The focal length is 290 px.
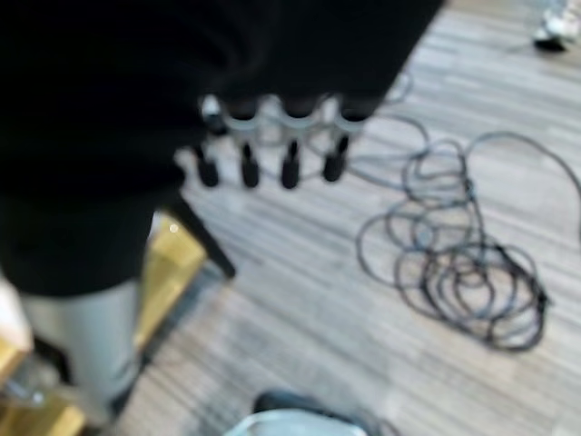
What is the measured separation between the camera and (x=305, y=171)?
0.75 metres

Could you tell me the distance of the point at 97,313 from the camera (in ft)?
0.27

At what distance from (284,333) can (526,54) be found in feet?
3.56

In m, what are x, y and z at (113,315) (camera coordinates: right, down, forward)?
(-0.049, 0.025, 0.086)

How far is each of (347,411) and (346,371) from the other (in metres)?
0.06

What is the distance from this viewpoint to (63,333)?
8.2 centimetres

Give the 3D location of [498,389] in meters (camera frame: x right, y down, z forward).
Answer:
(0.372, 0.264, 0.480)

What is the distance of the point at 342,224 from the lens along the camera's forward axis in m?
0.67

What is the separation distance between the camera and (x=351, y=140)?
0.13m

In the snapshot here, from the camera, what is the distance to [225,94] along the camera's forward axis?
0.10 meters

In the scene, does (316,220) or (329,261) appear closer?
(329,261)

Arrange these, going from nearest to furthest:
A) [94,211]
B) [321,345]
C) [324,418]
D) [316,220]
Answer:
[94,211]
[324,418]
[321,345]
[316,220]

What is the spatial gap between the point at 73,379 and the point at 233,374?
1.643ft

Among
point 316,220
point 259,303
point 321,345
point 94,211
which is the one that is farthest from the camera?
point 316,220

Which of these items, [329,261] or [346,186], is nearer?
[329,261]

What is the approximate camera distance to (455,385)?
19.34 inches

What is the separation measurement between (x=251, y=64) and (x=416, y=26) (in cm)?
4.5

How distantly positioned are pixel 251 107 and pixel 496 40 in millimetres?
1187

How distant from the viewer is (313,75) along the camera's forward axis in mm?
84

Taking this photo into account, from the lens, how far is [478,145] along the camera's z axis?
0.72 metres

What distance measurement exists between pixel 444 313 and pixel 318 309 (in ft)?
0.77

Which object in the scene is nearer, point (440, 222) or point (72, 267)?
point (72, 267)

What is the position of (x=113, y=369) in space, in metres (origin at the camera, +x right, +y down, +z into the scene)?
(-0.058, 0.049, 0.101)
